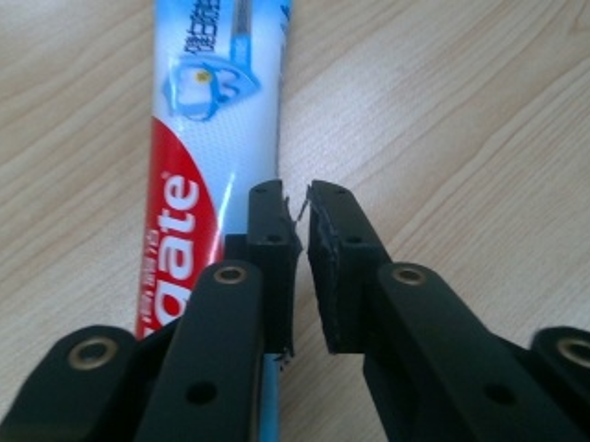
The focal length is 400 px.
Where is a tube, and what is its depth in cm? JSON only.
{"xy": [220, 37], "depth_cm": 14.0}
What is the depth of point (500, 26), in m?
0.18
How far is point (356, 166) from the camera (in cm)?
15.1
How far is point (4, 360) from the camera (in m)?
0.13
